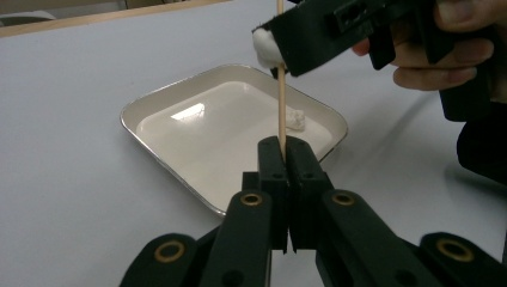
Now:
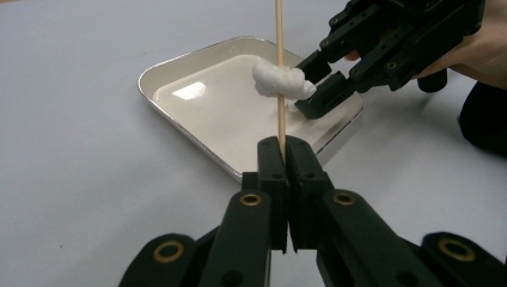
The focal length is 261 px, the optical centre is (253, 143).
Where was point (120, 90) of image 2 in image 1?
[104, 122]
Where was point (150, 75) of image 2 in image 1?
[134, 106]
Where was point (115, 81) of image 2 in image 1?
[100, 113]
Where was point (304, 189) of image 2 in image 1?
on the gripper
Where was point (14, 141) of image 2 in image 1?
out of view
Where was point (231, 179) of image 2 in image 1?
[211, 214]
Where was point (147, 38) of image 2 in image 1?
[135, 68]
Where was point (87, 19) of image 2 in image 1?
[78, 51]
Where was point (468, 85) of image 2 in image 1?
hidden
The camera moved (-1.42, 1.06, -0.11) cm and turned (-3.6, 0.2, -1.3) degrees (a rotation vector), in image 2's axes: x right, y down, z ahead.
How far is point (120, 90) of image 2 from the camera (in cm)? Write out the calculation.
Match in image 1: (104, 122)
Lens distortion: small
Without the rotation = (104, 122) rotated by (3.6, -0.2, 1.3) degrees = (102, 102)
Parallax in x = 102 - 120 = -18 px
Pixels from centre = 102 - 253 = -151 px
Depth = (focal length * move right - pixels from centre * move ahead) / parallax = (261 * (-1.42) - (-151) * (-0.11)) / (-18) = (-370.62 - 16.61) / (-18) = -387.23 / (-18) = 21.5 cm
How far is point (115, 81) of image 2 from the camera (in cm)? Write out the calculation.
Match in image 1: (100, 113)
Lens distortion: small
Without the rotation = (100, 113) rotated by (3.6, -0.2, 1.3) degrees = (98, 93)
Parallax in x = 98 - 115 = -17 px
Pixels from centre = 98 - 253 = -155 px
Depth = (focal length * move right - pixels from centre * move ahead) / parallax = (261 * (-1.42) - (-155) * (-0.11)) / (-17) = (-370.62 - 17.05) / (-17) = -387.67 / (-17) = 22.8 cm
